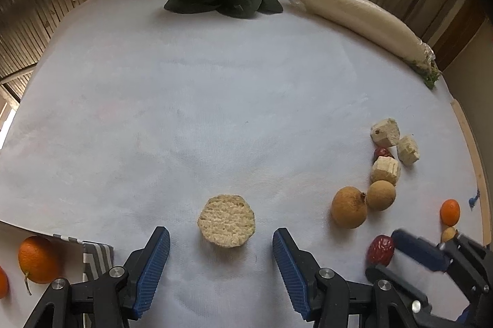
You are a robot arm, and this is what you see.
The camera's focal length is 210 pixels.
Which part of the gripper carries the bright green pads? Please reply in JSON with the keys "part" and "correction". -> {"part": "the inner faces of the fingers", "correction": "The pads are blue, not bright green."}
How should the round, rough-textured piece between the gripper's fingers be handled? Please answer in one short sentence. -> It should be grasped gently by its sides, as it may crumble under pressure.
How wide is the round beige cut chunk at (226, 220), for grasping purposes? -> 3.1 centimeters
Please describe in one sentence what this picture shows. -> A black gripper is positioned over a white surface with a round beige chunk between its fingers, while small fruits, further beige chunks and a long pale vegetable lie around the edges.
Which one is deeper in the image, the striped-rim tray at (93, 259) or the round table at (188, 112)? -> The round table
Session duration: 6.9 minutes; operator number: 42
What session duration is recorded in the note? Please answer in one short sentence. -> The recorded session duration is 6.9 minutes.
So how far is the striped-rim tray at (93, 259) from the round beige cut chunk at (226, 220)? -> 7.5 centimeters
